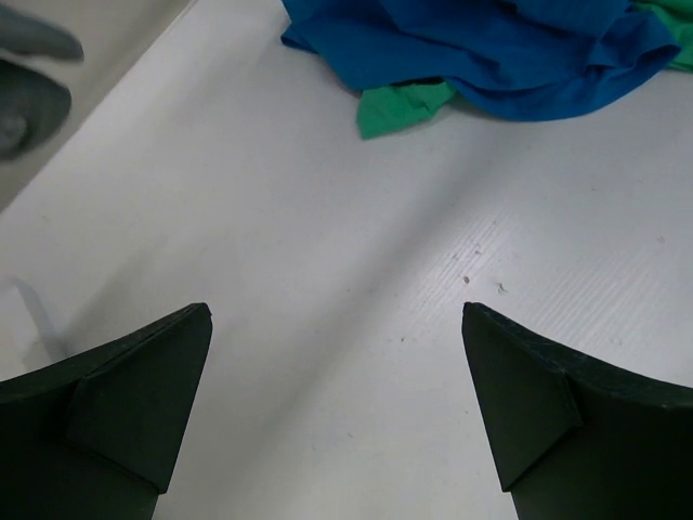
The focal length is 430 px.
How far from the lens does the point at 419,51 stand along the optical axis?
15.16 inches

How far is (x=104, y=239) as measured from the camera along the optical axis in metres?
0.463

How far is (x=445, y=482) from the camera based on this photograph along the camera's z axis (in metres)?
0.305

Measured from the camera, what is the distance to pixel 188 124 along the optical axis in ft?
1.582

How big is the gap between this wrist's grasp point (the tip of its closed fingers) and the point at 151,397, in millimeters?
64

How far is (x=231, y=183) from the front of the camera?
17.29 inches

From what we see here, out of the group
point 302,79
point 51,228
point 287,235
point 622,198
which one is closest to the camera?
point 622,198

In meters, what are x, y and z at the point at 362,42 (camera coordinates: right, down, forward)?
(0.012, -0.218, 0.411)

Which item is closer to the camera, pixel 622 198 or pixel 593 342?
pixel 593 342

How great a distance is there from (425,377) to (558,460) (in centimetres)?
25.4

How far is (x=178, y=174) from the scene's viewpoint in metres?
0.462

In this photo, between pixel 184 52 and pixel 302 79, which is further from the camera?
pixel 184 52

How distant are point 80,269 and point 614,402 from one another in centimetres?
51.8

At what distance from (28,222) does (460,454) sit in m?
0.541

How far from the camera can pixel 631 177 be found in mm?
333

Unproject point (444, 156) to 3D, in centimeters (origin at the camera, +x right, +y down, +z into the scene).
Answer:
(8.6, -9.9, 38.3)

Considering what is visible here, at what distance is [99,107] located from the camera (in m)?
0.533

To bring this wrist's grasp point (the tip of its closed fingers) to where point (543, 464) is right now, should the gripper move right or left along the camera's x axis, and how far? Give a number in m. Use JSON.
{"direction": "right", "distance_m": 0.047}

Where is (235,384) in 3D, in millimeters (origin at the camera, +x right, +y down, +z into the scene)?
(-100, 103, 371)

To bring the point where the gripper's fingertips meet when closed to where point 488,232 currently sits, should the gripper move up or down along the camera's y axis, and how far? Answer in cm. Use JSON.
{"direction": "up", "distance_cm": 4.4}

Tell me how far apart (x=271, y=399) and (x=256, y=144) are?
25.8cm

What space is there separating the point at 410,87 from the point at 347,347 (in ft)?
0.788

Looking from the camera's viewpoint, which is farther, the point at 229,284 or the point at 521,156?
the point at 229,284

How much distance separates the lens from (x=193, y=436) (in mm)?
367

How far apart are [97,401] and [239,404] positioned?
0.297 m

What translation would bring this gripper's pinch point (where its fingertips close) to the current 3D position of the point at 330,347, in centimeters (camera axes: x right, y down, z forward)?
(-1.0, 5.2, 20.8)

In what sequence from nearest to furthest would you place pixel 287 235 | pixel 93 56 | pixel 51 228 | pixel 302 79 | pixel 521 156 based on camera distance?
pixel 521 156
pixel 287 235
pixel 302 79
pixel 51 228
pixel 93 56
